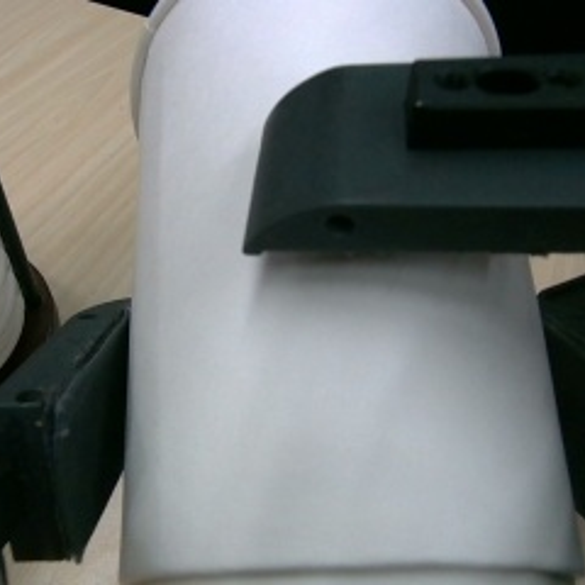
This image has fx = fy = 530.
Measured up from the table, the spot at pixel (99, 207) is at 0 cm.
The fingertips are 11 cm off the table.
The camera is 20 cm above the table.
